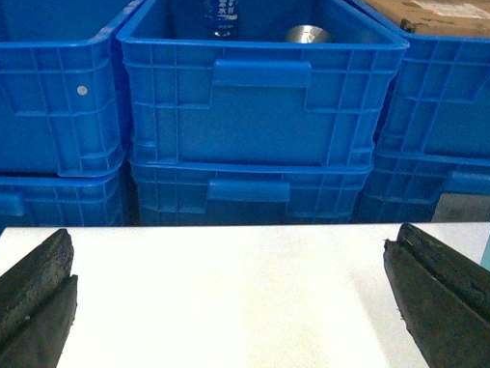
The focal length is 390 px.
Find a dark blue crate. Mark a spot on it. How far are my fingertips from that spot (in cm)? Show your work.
Where the fingertips would meet: at (232, 233), depth ≈ 10.0 cm
Dark blue crate: at (261, 99), depth ≈ 44.7 cm
Forward = object depth - fingertip depth = 44.7 - 10.0 = 34.7 cm
Right of the fingertips ≈ 6.3 cm
Down from the fingertips ≈ -7.5 cm
Distance = √(forward² + right² + down²) = √(34.7² + 6.3² + (-7.5)²) = 36.1 cm
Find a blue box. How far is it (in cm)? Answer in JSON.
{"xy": [6, 77], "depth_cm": 40.4}
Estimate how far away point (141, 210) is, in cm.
55.0
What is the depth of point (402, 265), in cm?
9.7
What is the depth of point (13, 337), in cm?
7.5
